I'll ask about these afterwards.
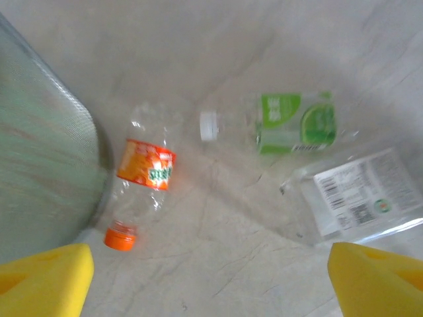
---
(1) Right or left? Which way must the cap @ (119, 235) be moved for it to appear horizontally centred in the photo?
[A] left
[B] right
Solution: B
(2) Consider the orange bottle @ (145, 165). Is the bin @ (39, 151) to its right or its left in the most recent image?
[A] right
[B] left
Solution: B
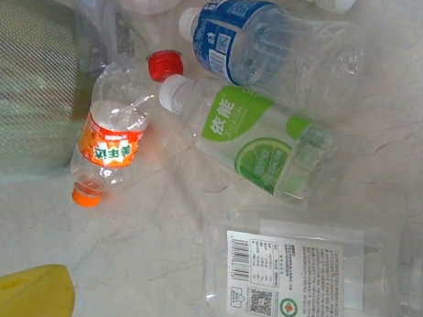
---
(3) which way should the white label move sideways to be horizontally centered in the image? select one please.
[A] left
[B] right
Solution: A
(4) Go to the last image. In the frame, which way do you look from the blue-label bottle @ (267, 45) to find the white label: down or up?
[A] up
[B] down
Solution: B
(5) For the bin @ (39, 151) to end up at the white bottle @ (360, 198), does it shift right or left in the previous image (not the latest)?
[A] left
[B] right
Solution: B
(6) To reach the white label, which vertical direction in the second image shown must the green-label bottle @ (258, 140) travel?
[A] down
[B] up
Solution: A
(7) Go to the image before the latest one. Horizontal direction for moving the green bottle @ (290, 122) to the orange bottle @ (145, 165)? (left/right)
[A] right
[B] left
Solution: B
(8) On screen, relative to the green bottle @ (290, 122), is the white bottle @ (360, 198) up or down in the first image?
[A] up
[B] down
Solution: B
